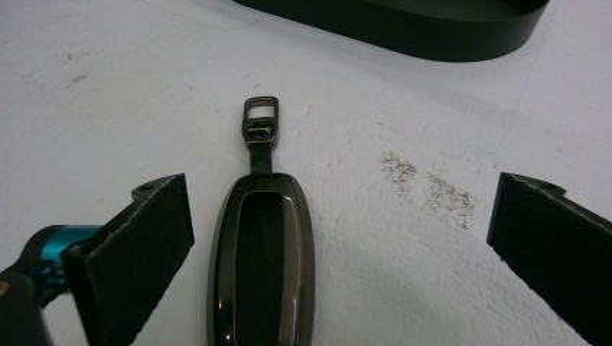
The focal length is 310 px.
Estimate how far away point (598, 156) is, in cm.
16.5
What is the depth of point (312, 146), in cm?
17.4
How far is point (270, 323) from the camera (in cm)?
11.1
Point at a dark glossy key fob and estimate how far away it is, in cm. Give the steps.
Pixel: (261, 251)
Edge pixels: (218, 221), (311, 221)
Size in pixels = 311 - 218 = 93 px
Actual size: about 3.8 cm
Depth = focal length * actual size / size in pixels = 310 * 3.8 / 93 = 12.7 cm
